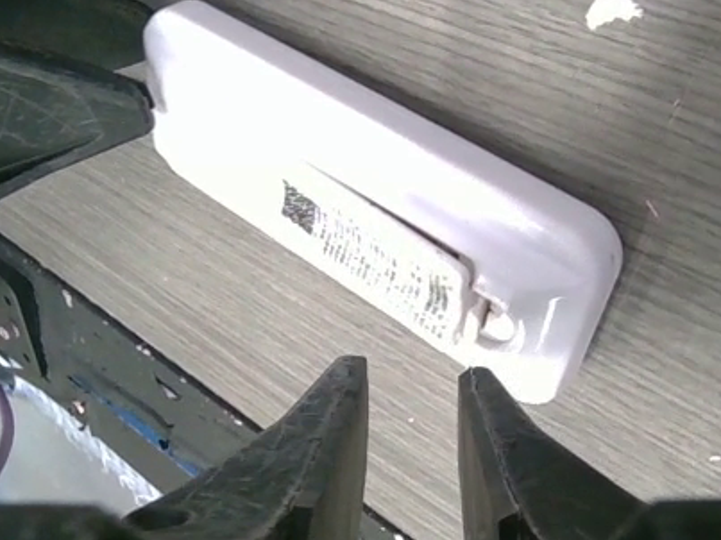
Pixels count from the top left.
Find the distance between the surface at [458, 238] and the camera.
0.153 m
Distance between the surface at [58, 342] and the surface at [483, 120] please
0.306 m
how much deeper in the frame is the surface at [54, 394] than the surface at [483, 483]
0.350 m
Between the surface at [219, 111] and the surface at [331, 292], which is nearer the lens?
the surface at [219, 111]
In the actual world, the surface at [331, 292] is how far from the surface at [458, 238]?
0.080 m
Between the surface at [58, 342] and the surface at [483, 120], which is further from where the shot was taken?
the surface at [58, 342]
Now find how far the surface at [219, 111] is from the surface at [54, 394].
0.305 m
